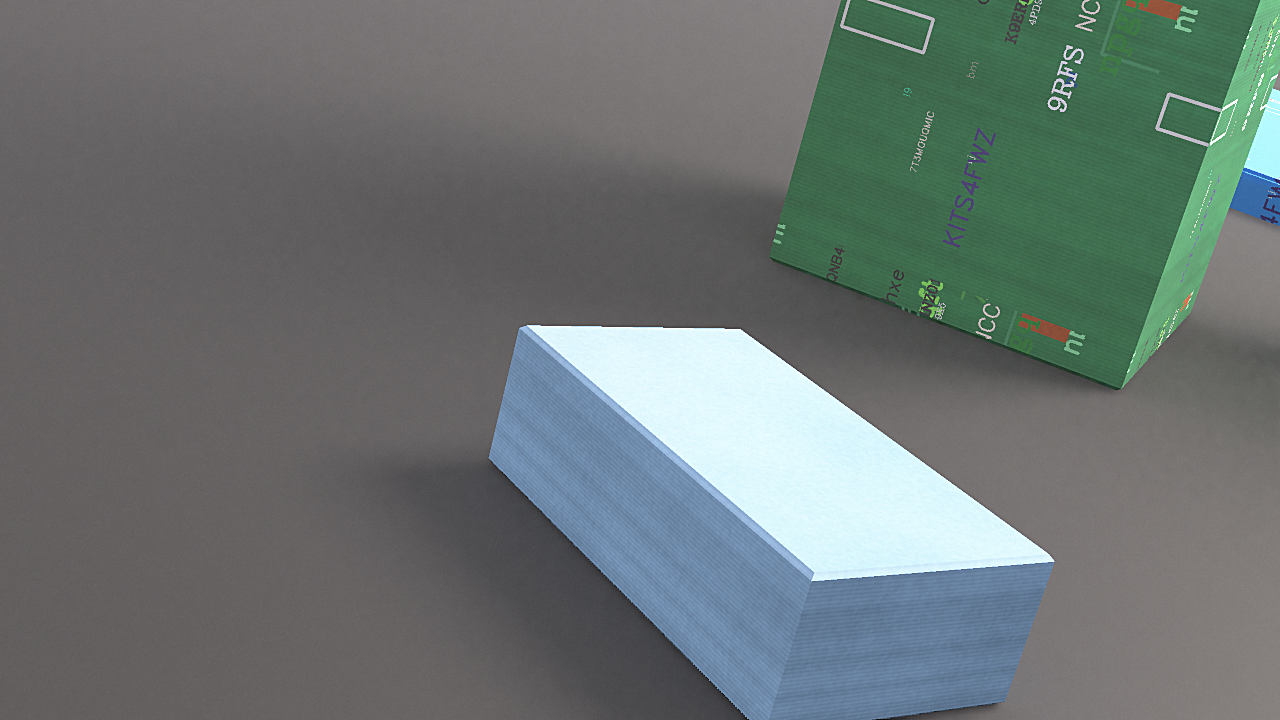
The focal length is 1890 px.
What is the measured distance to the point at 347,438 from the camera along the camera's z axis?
23.2cm

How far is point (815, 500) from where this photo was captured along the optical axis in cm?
20.0

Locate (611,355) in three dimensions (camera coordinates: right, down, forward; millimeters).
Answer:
(-3, -1, 226)

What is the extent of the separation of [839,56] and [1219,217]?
0.09 meters

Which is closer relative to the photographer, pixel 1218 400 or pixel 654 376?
pixel 654 376

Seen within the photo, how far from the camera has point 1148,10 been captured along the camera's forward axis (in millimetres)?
309

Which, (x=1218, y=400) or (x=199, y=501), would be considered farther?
(x=1218, y=400)

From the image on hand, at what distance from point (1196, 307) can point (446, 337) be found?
0.19 meters

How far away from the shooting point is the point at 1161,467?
0.29 metres

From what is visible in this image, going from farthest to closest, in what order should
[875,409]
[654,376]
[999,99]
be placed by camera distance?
[999,99]
[875,409]
[654,376]

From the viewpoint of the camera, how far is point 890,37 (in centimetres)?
32.8

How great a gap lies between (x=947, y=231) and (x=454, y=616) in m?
0.16

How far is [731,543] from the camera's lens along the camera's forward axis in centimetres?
19.4

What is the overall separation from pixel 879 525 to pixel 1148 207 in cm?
13.9

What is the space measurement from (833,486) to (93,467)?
8.2 cm

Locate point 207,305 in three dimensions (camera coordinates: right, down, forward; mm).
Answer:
(-60, -8, 261)

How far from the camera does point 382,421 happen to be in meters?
0.24

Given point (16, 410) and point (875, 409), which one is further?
point (875, 409)

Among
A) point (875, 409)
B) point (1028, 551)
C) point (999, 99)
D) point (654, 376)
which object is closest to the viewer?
point (1028, 551)

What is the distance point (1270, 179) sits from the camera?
492 millimetres

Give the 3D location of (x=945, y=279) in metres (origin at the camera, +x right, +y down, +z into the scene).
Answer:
(0.054, -0.014, 0.334)

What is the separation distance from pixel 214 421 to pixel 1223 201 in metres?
0.21

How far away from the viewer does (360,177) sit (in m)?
0.33
